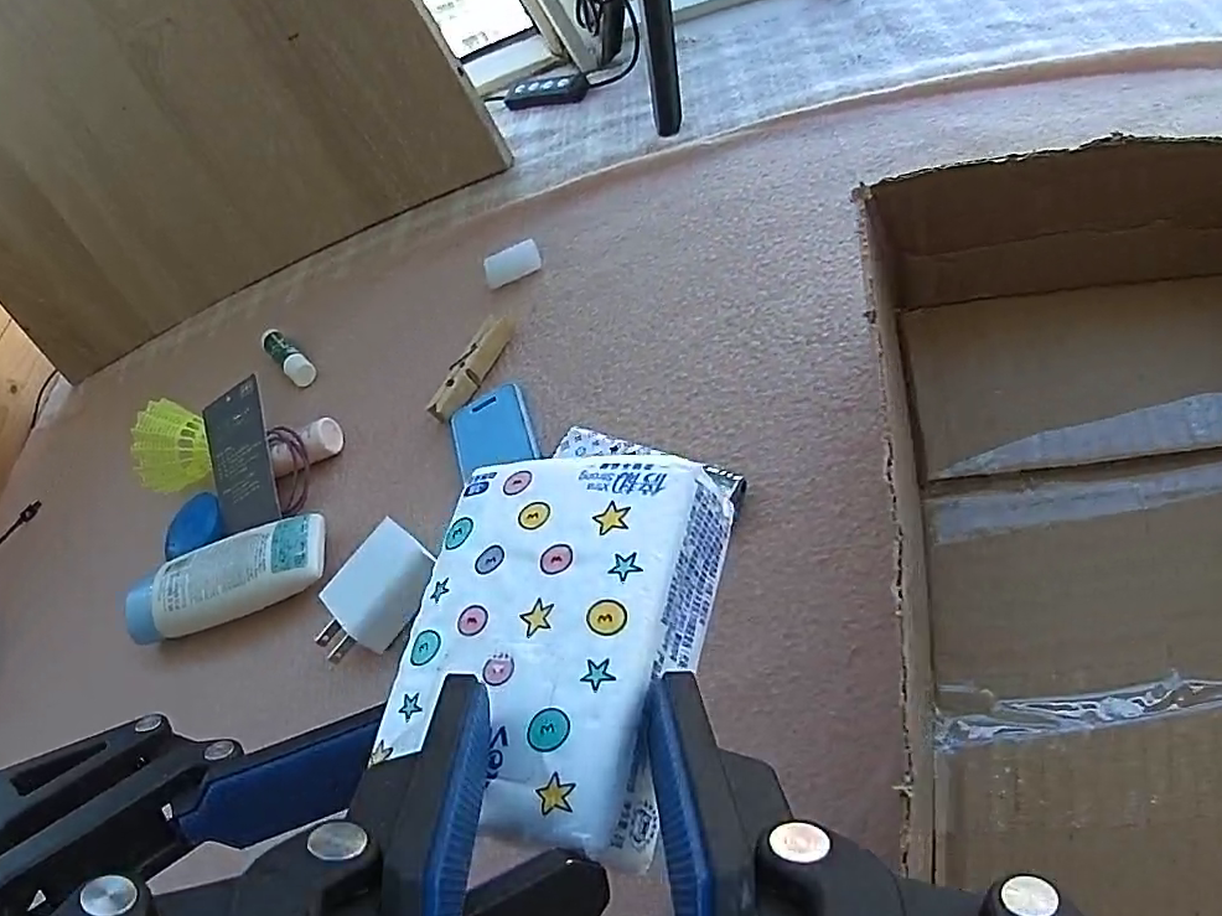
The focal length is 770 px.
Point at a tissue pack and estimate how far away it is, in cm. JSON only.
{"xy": [563, 595], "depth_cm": 12.6}
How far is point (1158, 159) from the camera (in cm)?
18.5
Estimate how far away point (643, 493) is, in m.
0.133
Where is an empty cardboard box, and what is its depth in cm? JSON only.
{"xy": [1059, 161], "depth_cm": 20.2}
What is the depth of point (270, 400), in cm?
46.0
